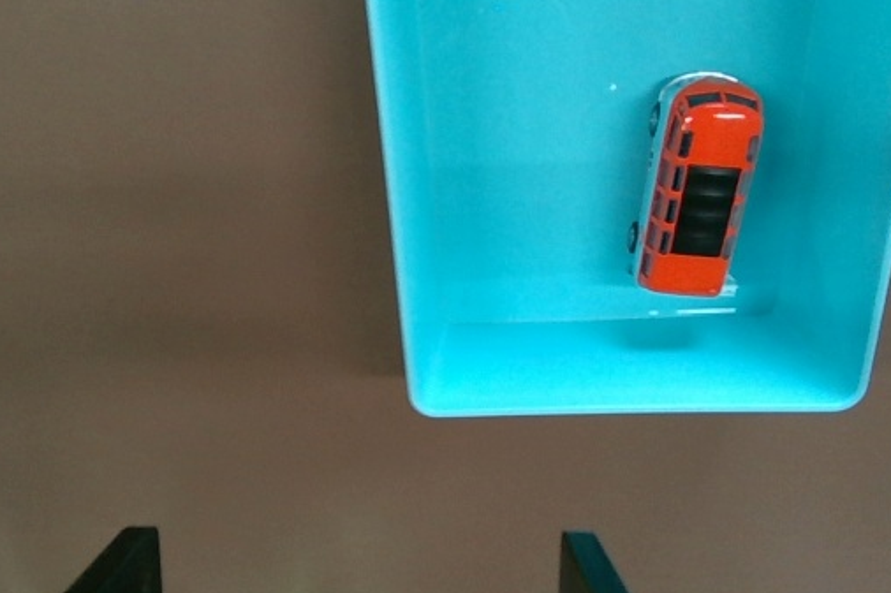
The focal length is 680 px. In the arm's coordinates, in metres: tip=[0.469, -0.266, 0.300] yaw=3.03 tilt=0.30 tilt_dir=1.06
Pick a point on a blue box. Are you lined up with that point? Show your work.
Blue box: pixel (537, 0)
Spot straight below the gripper: (444, 211)
Error right in the picture ≈ 0.052 m
Error up in the picture ≈ 0.125 m
Picture right, in the arm's axes = (cos(yaw), sin(yaw)) = (cos(3.03), sin(3.03)) = (-0.994, 0.111)
Picture up, in the arm's axes = (-sin(yaw), cos(yaw)) = (-0.111, -0.994)
Move = error right * picture right + error up * picture up = 0.052 * (-0.994, 0.111) + 0.125 * (-0.111, -0.994) = (-0.066, -0.118) m
Target = tip + move = (0.469, -0.266) + (-0.066, -0.118) = (0.403, -0.384) m
Distance to move = sqrt((-0.066)^2 + (-0.118)^2) = 0.135 m
Lined up (within 0.02 m)? 0.135 >= 0.02, so no
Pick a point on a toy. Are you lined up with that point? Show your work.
Toy: pixel (706, 120)
Spot straight below the gripper: (444, 211)
Error right in the picture ≈ 0.140 m
Error up in the picture ≈ 0.066 m
Picture right, in the arm's axes = (cos(yaw), sin(yaw)) = (cos(3.03), sin(3.03)) = (-0.994, 0.111)
Picture up, in the arm's axes = (-sin(yaw), cos(yaw)) = (-0.111, -0.994)
Move = error right * picture right + error up * picture up = 0.140 * (-0.994, 0.111) + 0.066 * (-0.111, -0.994) = (-0.146, -0.050) m
Target = tip + move = (0.469, -0.266) + (-0.146, -0.050) = (0.323, -0.316) m
Distance to move = sqrt((-0.146)^2 + (-0.050)^2) = 0.154 m
Lined up (within 0.02 m)? 0.154 >= 0.02, so no
